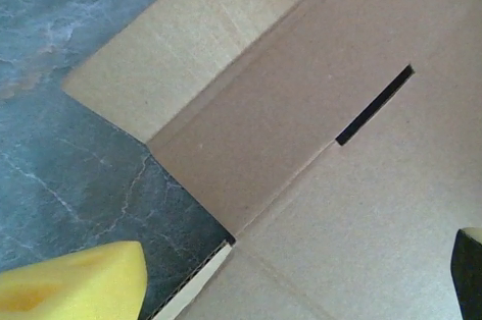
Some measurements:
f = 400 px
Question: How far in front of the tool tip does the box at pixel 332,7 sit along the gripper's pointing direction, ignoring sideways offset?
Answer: It's 8.6 cm.

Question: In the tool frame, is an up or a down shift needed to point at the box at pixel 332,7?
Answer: Move up.

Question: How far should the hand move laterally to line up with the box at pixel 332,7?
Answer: 1.3 cm right or so.

